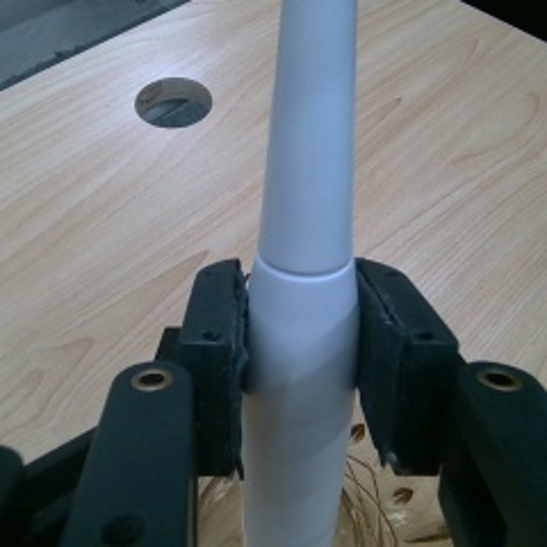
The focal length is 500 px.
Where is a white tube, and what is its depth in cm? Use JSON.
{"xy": [297, 402], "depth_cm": 9.3}
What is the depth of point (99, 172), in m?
0.28
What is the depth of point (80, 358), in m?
0.22
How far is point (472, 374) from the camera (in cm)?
7.2
